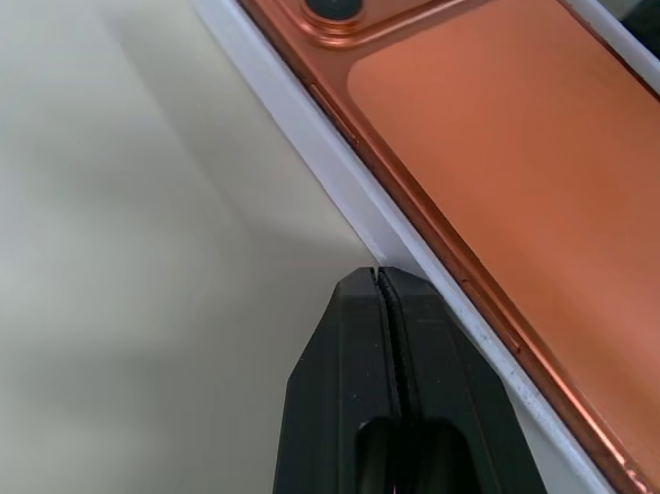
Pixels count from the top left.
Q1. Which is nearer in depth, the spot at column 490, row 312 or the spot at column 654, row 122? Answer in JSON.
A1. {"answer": "spot at column 490, row 312"}

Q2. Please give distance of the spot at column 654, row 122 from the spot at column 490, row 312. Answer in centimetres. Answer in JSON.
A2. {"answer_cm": 7.0}

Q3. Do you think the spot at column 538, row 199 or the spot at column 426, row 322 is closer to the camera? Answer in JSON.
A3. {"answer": "spot at column 426, row 322"}

